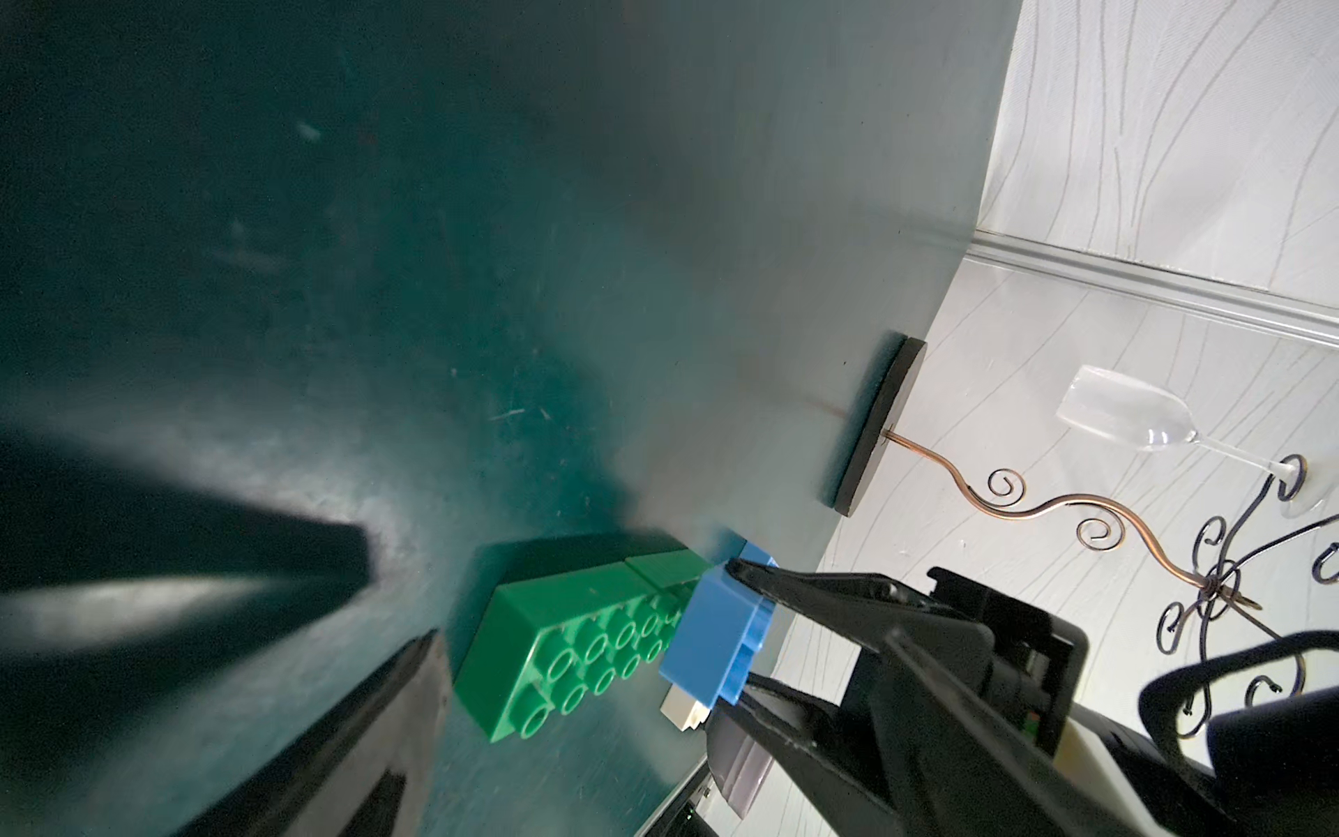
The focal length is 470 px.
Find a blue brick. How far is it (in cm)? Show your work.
Location: (727, 617)
Edge pixels: (681, 620), (754, 655)
Size in the image = sqrt((754 - 681)**2 + (655 - 620)**2) = 81 px
Actual size ~ 2.8 cm
Depth = focal length * actual size / size in the image = 470 * 2.8 / 81 = 16.2 cm
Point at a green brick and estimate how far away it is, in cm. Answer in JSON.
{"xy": [569, 632], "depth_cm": 13.0}
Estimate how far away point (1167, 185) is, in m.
0.49
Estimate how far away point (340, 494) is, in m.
0.08
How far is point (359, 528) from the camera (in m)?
0.09
